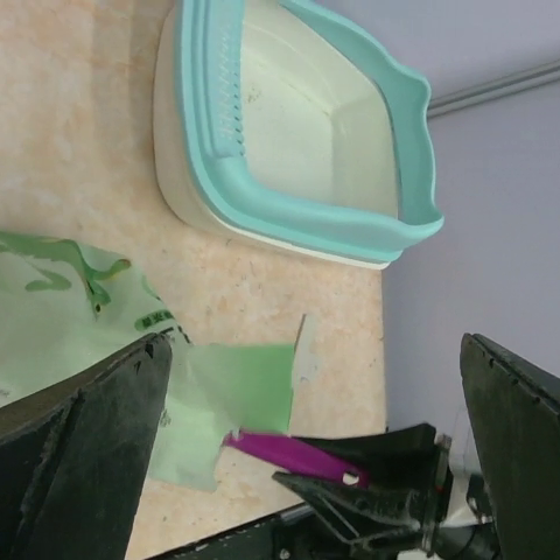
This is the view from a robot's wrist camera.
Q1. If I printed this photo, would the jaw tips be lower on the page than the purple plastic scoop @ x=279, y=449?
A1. No.

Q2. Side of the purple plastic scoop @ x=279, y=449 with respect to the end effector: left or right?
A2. Left!

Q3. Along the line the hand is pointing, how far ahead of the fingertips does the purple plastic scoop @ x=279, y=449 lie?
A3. Looks like 64 millimetres.

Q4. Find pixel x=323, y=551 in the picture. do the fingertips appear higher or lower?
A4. The fingertips are higher in the picture.

